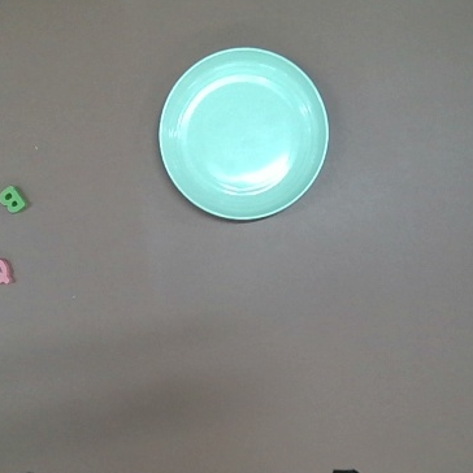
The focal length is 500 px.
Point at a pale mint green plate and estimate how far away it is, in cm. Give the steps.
Location: (244, 133)
Endpoints: (183, 193), (303, 73)
Size in the image = √((303 − 183)² + (193 − 73)²) = 170 px
Physical size ≈ 19.8 cm
Distance from the camera = focal length × physical size / size in the image = 500 × 19.8 / 170 = 58.2 cm
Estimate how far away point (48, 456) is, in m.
0.655
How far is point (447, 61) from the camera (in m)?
0.589
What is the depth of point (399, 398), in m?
0.626
